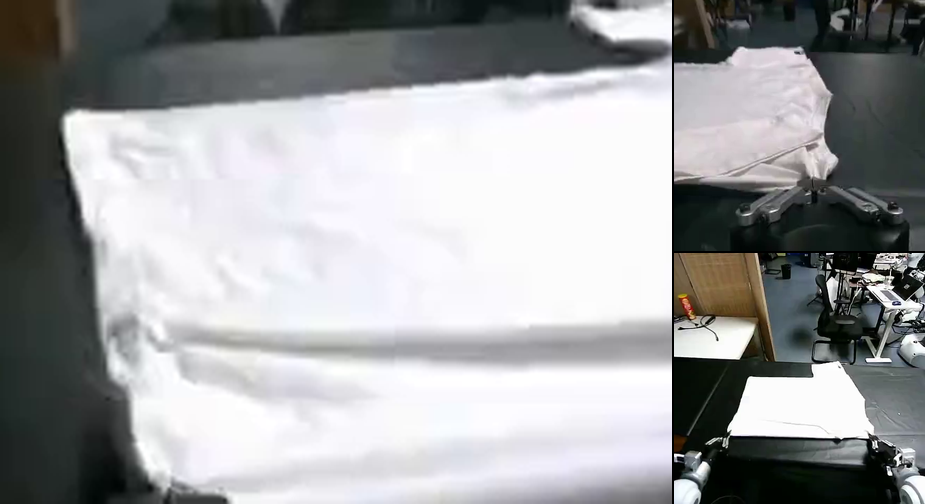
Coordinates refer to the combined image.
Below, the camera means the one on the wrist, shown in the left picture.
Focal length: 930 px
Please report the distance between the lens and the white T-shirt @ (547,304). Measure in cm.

34 cm from the camera.

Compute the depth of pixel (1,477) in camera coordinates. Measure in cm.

About 26 cm from the camera.

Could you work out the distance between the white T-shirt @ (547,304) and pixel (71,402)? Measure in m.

Roughly 0.17 m.

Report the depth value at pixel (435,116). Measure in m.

Approximately 0.52 m.

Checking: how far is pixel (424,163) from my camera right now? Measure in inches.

19 in.

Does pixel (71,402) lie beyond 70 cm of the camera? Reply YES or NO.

NO

